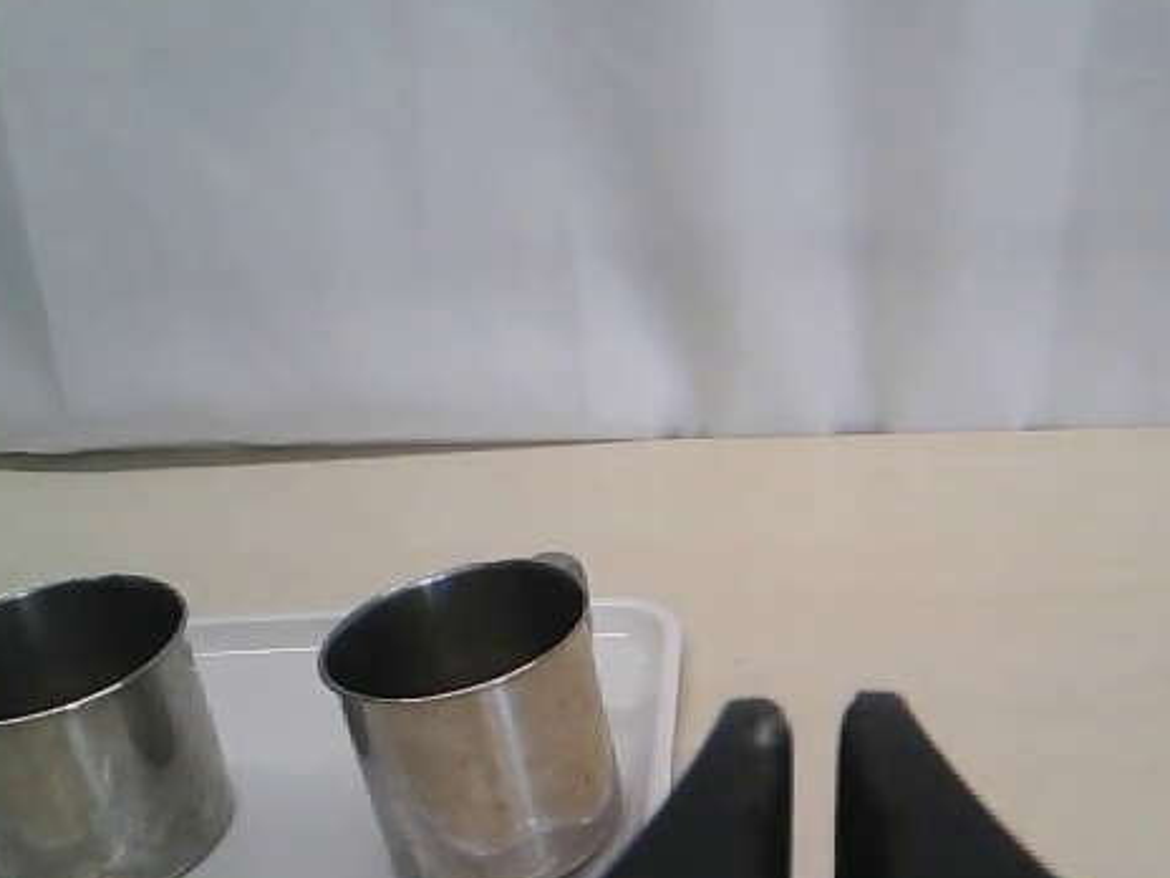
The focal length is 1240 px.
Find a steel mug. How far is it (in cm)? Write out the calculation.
Pixel: (518, 735)
Opposite edges: (364, 771), (598, 693)
Size in the image = √((598 − 364)² + (771 − 693)²) = 247 px
Actual size ≈ 7.2 cm
Depth = focal length × actual size ÷ size in the image = 1240 × 7.2 ÷ 247 = 36.1 cm
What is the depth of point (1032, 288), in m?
0.67
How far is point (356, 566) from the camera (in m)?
0.60
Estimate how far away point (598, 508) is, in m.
0.65
